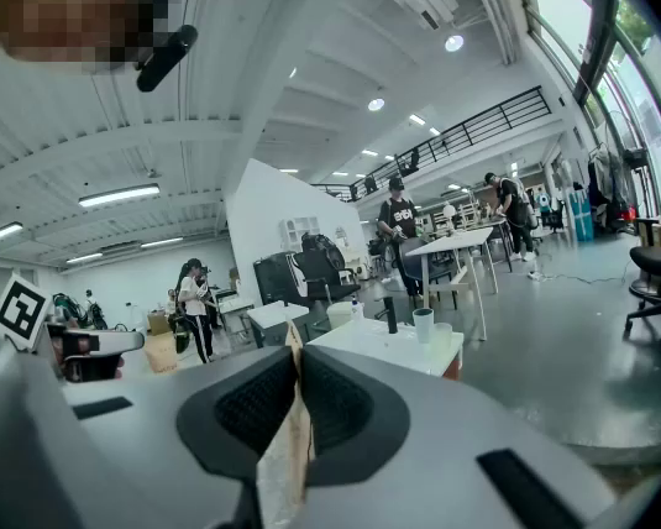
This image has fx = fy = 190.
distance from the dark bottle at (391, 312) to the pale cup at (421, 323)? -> 0.16 metres.
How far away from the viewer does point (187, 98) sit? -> 1.03 metres.
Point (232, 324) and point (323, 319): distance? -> 1.29 metres.
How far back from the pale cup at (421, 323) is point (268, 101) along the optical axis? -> 0.56 metres.
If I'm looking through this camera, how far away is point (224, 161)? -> 2.25 metres.
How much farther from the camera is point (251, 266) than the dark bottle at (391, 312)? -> 2.26 metres.
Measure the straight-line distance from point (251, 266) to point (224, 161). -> 1.78 metres.
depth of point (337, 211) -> 5.40 metres.
